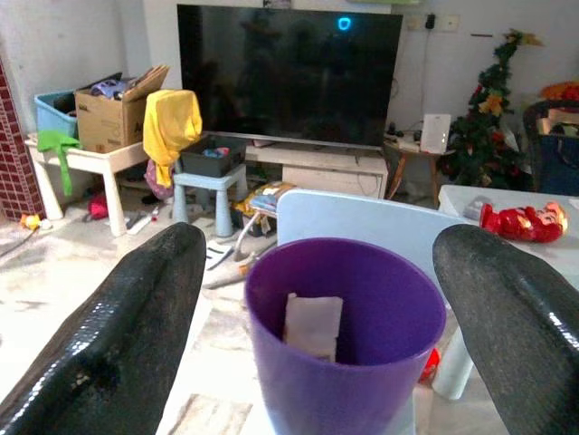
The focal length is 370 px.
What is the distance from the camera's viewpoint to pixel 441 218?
643 millimetres

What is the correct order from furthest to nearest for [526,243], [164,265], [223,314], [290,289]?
1. [223,314]
2. [526,243]
3. [290,289]
4. [164,265]

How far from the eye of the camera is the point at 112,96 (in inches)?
64.64

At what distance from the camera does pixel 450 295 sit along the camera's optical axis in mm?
99

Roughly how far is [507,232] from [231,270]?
3.353 feet

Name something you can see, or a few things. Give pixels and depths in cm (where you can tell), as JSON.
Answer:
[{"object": "large dark television", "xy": [287, 72]}, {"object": "cardboard box", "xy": [109, 113]}, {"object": "yellow cloth", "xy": [173, 126]}, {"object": "purple plastic rubbish bin", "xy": [345, 337], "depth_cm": 68.3}]

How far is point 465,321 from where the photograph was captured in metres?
0.089

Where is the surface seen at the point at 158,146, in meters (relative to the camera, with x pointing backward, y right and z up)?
(-1.619, -0.575, 0.299)

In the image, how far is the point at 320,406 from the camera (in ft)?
1.439

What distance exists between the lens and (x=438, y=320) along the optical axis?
497 millimetres

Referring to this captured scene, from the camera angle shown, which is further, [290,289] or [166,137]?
[166,137]

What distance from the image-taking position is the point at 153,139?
1.605m

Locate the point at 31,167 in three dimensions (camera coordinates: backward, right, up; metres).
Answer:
(-1.747, -1.229, 0.224)

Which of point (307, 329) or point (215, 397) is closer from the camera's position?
point (307, 329)

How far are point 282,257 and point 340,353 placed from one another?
0.807 ft

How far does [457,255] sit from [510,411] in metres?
0.034

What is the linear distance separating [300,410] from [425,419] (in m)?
0.674

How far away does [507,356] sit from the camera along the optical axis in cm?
7.1
